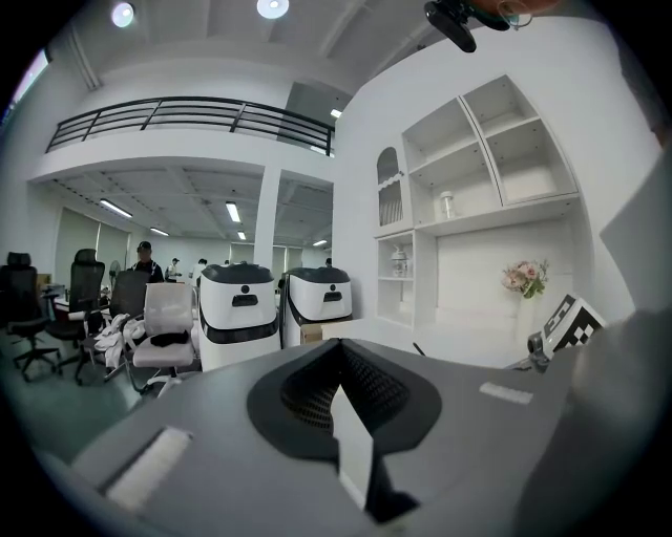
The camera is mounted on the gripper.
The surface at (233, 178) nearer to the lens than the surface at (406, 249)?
nope

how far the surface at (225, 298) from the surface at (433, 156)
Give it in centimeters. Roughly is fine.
158

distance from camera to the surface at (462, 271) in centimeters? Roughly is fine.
71

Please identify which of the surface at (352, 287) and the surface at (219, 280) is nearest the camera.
surface at (219, 280)

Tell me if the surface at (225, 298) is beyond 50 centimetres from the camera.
yep

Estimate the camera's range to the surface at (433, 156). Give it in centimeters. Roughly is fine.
81

